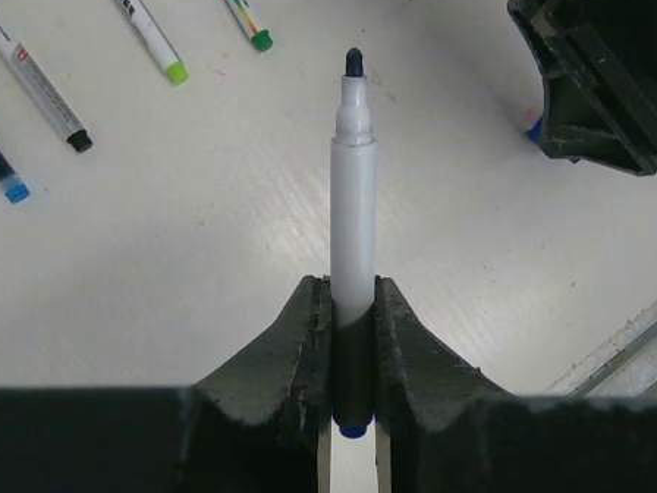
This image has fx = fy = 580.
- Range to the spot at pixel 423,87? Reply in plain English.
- Roughly 12.5 inches.
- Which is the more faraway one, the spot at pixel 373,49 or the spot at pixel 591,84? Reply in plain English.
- Looks like the spot at pixel 373,49.
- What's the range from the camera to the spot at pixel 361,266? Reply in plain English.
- Looks like 4.6 inches.
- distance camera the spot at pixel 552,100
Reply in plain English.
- Estimated at 10.4 inches.
